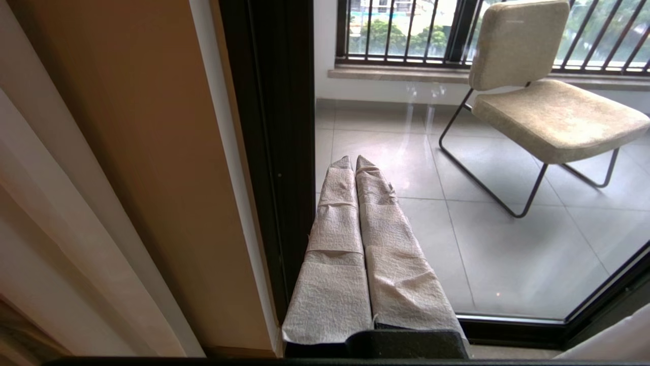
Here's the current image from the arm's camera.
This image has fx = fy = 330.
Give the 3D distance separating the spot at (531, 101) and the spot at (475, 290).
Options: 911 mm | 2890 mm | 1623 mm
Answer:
911 mm
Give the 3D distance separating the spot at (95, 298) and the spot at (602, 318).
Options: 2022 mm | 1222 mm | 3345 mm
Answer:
1222 mm
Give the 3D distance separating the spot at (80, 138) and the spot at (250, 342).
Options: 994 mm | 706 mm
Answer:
706 mm
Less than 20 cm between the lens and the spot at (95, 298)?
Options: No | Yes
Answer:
No
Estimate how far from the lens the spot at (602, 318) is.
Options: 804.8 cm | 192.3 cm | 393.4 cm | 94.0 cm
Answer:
94.0 cm
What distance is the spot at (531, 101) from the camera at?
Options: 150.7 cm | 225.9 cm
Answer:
150.7 cm
